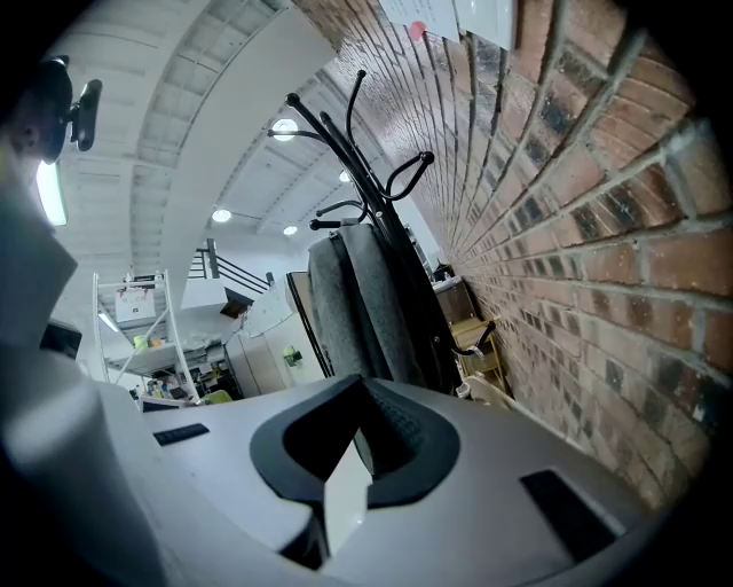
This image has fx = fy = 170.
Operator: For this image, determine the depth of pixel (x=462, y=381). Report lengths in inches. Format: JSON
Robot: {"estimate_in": 11.4}
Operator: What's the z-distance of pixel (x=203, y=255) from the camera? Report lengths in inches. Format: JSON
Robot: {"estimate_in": 118.5}
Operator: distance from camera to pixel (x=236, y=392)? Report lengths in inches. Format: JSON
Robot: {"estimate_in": 109.2}
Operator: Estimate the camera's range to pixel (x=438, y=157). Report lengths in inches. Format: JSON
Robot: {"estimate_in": 24.8}
